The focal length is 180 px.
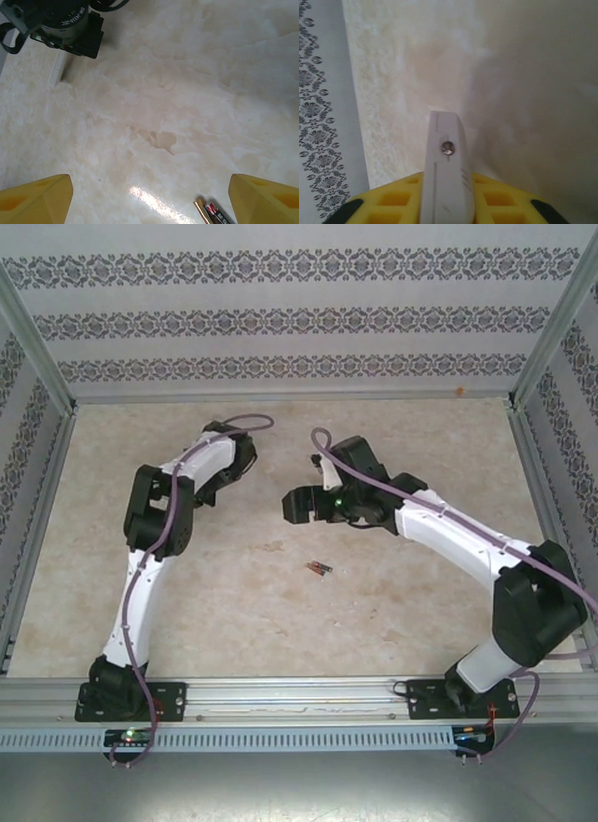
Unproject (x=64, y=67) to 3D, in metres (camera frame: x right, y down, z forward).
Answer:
(-0.173, -0.095, 0.372)

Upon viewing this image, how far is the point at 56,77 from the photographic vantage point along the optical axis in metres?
0.355

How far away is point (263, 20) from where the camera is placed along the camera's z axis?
212mm

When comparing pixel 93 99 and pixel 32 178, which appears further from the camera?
pixel 32 178

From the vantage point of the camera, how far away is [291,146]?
0.185 metres

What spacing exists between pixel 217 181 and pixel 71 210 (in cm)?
25.3

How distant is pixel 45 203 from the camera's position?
0.071 meters

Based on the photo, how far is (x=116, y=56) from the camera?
12.21 inches

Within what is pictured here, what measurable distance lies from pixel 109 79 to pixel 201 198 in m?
0.225

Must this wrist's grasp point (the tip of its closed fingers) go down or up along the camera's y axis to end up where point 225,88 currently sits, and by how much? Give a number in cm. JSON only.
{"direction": "up", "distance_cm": 6.6}

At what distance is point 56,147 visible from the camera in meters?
0.353

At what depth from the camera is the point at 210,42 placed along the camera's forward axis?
238 mm

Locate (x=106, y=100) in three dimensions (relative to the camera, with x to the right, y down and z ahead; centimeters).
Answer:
(-7.2, -2.2, 30.8)

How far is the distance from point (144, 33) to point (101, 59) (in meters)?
0.092

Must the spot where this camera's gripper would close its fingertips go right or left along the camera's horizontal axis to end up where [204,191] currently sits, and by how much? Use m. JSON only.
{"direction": "right", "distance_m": 0.064}

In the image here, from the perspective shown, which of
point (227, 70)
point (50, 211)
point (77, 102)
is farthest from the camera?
point (77, 102)

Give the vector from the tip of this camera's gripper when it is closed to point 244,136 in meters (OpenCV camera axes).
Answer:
(0.106, -0.009, 0.113)

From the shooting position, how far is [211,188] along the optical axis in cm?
21.5

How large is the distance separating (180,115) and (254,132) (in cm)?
8.8

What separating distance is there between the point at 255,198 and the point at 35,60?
19.65 inches

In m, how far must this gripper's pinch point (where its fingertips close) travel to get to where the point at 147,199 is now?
0.179

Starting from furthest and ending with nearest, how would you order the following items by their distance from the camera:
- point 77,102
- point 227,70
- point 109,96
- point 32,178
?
point 32,178, point 77,102, point 109,96, point 227,70

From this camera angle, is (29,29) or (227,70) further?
(227,70)

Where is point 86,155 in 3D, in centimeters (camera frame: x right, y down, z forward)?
(-10.9, 7.2, 31.4)

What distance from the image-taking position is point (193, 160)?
22.9 centimetres

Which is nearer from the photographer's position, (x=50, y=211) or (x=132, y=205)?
(x=50, y=211)

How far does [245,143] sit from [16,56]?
0.555 meters
